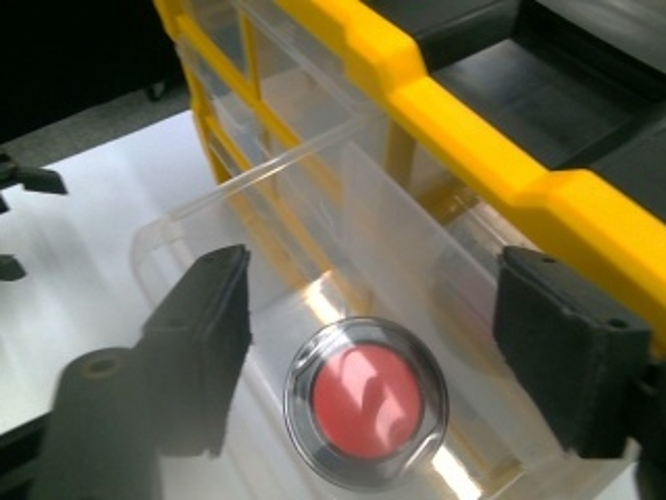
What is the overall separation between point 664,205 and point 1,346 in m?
0.504

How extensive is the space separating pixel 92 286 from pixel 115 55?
1185 millimetres

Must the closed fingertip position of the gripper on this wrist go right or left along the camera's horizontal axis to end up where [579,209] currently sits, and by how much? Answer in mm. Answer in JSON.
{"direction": "right", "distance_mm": 49}

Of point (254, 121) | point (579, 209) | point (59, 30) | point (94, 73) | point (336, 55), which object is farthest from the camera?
point (94, 73)

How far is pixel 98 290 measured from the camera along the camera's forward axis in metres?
0.446

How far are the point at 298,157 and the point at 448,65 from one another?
58 mm

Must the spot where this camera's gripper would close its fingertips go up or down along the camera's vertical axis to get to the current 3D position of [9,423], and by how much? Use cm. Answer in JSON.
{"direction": "down", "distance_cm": 14.1}

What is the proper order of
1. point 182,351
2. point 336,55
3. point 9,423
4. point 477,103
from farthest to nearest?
point 9,423
point 336,55
point 477,103
point 182,351

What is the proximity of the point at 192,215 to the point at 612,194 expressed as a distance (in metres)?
0.114

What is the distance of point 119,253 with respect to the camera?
47.1cm

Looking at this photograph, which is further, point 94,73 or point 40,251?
point 94,73

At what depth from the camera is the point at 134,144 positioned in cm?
55.9

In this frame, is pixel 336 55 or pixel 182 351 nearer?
pixel 182 351

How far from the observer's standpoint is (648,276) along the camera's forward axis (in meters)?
0.096

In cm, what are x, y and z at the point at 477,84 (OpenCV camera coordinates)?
(4.6, -5.3, 14.4)

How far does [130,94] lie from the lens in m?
1.561

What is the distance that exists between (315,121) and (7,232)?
17.10 inches

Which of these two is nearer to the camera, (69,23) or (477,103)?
(477,103)

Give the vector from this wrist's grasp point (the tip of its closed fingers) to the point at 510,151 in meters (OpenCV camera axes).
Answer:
(0.042, -0.034, 0.015)

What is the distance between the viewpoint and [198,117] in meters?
0.411

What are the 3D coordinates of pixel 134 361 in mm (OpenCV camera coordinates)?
(-30, 17, 67)

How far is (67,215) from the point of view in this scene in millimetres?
497

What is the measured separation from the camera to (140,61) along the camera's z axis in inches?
56.42

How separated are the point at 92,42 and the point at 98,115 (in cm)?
27.2

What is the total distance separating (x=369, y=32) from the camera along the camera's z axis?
0.146m

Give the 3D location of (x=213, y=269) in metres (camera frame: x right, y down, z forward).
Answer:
(-0.024, 0.004, 0.092)

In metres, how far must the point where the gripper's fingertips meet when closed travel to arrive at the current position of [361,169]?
0.056
